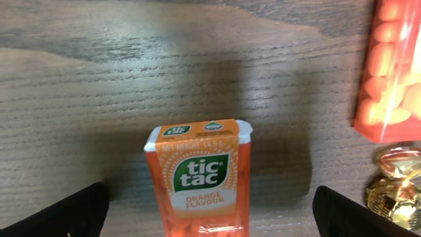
Input: What's the left-right, up-down, front-back correction to get the jaws on the orange box at pixel (200, 177), in centimeters? Answer in a sentence.
Output: In the end effector's own frame, reaching the orange box at pixel (200, 177) takes a move of 0.2 cm to the left, 2.1 cm up and 1.0 cm back.
